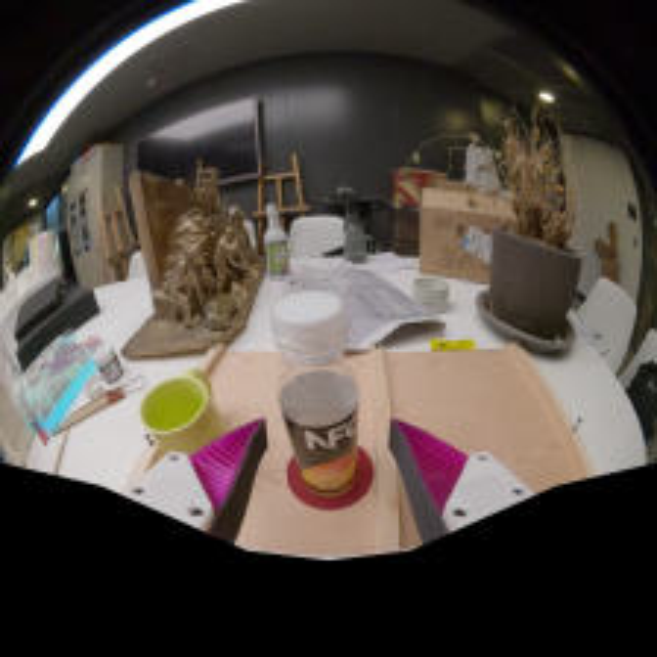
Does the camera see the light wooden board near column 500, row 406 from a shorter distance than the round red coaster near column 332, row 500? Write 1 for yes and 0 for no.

0

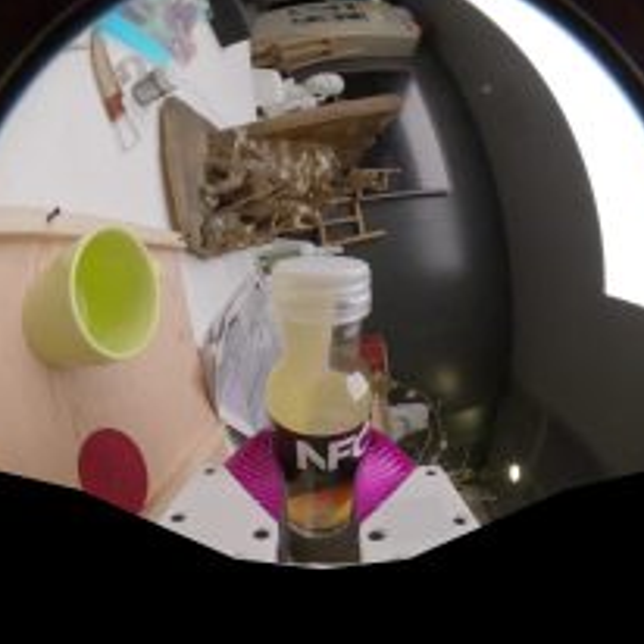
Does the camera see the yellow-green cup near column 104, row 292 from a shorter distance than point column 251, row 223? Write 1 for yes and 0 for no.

1

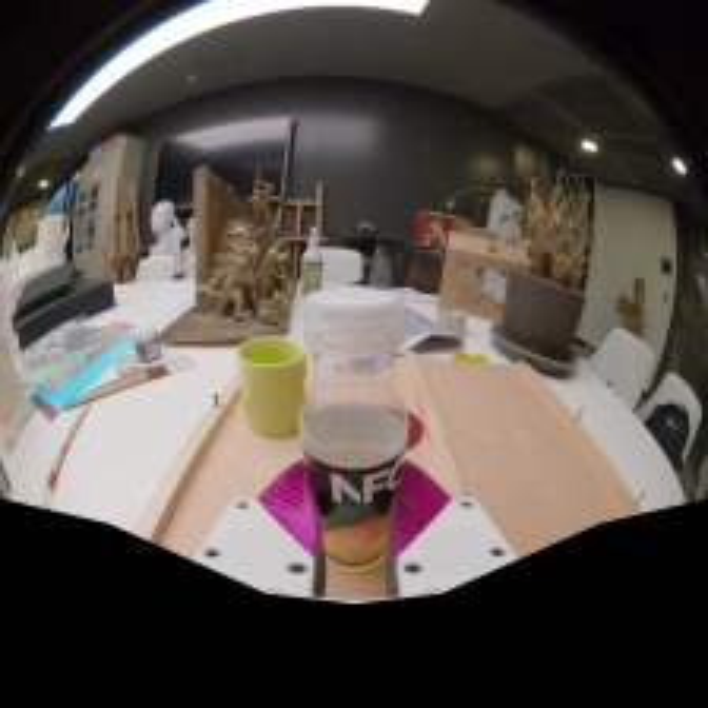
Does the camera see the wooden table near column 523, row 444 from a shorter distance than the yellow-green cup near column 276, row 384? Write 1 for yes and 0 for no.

0

